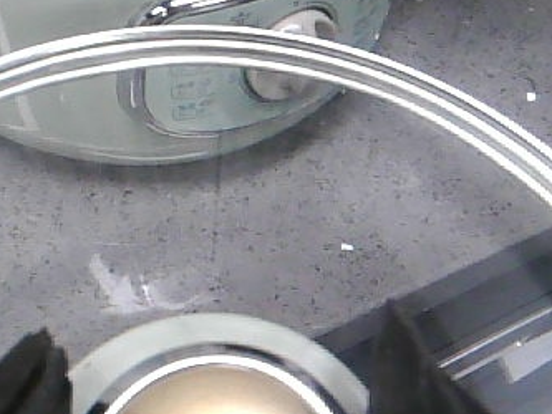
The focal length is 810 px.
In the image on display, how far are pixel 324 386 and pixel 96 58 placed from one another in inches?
4.06

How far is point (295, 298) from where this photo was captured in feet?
1.14

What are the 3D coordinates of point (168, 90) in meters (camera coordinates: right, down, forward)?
(-0.040, -0.044, 0.302)

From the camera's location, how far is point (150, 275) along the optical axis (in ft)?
1.13

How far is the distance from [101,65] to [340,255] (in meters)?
0.20

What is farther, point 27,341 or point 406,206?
point 406,206

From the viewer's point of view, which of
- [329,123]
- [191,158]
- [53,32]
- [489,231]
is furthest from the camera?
[329,123]

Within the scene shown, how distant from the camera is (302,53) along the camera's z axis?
0.650ft

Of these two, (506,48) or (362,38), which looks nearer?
(362,38)

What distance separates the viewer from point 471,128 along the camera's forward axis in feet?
0.64

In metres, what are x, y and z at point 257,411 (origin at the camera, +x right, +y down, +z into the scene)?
(-0.003, 0.028, 0.111)

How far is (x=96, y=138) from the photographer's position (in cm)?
32.8

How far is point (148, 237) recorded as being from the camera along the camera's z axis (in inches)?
14.00

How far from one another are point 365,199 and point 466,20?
139mm

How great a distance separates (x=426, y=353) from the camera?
0.11 meters

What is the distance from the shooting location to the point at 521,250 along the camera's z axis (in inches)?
14.76

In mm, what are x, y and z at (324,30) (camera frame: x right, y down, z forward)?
(18, -67, 310)

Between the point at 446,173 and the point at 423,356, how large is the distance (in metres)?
0.29

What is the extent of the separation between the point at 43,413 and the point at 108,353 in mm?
17

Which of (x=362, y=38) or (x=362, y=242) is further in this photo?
(x=362, y=242)

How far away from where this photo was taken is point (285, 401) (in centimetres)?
11.2

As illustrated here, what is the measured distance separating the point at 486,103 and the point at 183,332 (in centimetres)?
33.5

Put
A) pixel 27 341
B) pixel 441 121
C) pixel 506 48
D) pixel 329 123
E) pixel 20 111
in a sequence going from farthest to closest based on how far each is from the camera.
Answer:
pixel 506 48
pixel 329 123
pixel 20 111
pixel 441 121
pixel 27 341
